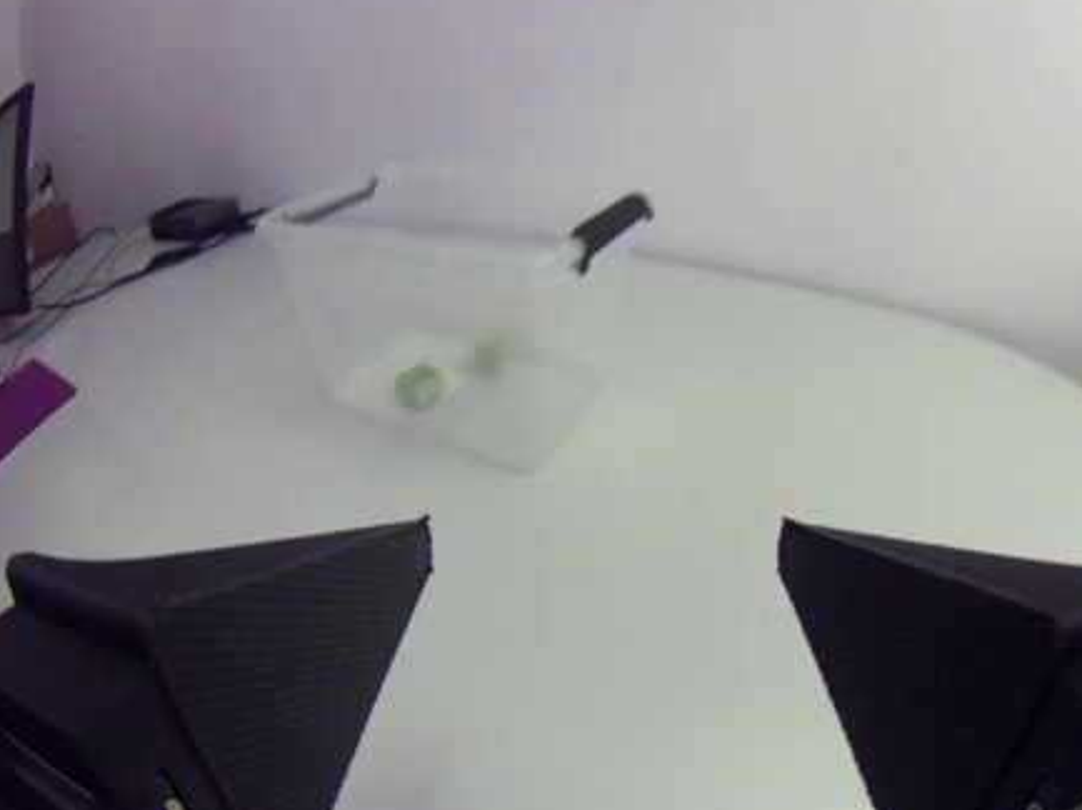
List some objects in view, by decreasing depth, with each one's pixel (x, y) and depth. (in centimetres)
black electronic device: [193, 218], 84.7 cm
green cube: [418, 386], 41.5 cm
green cube: [486, 343], 35.8 cm
clear plastic bin: [471, 311], 34.5 cm

